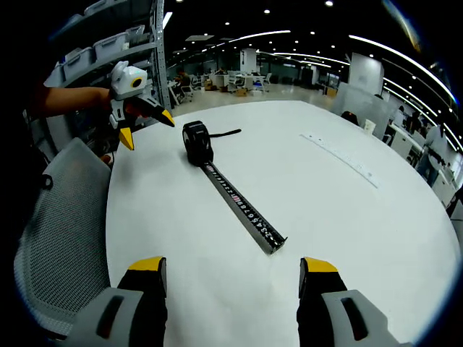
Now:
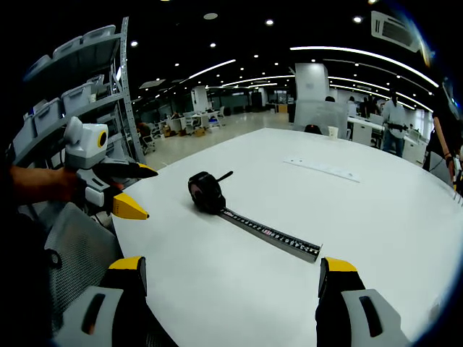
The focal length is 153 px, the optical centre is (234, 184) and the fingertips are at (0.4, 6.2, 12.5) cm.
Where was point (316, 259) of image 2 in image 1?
[275, 251]
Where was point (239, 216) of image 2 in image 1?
[219, 173]
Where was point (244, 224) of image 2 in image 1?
[219, 183]
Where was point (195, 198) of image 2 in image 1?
[187, 146]
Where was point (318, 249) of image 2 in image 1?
[281, 240]
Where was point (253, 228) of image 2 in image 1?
[225, 189]
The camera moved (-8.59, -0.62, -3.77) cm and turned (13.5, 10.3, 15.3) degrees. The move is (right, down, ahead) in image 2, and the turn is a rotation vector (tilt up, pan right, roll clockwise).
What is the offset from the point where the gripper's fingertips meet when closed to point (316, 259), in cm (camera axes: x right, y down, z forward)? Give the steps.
In image 1: (275, 251)
Lens distortion: too large to triangulate
Depth by eye ≈ 20.0 cm
Right of the camera ≈ 13.3 cm
Down from the camera ≈ 12.1 cm
From the fingertips = (right, down, depth) - fingertips = (13.3, 12.1, 20.0) - (0.4, 6.2, 12.5) = (12.9, 5.9, 7.5) cm
Between the fingers? no
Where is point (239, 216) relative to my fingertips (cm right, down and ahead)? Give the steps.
In image 1: (219, 173)
Lens distortion: small
With the camera's turn undone = (219, 173) rotated by (-13.5, -10.3, -15.3) degrees = (193, 218)
Disparity in x = 193 - 239 = -46 px
Pixels from centre = 193 - 234 = -41 px
Depth = (focal length · move right - pixels from centre · move ahead) / disparity = (153 · (-8.59) - (-41) · (-3.77)) / (-46) = (-1314.27 - 154.57) / (-46) = -1468.84 / (-46) = 31.9 cm
Right of the camera ≈ 1.2 cm
Down from the camera ≈ 6.8 cm
From the fingertips = (right, down, depth) - fingertips = (1.2, 6.8, 31.9) - (0.4, 6.2, 12.5) = (0.8, 0.6, 19.4) cm
Between the fingers? no
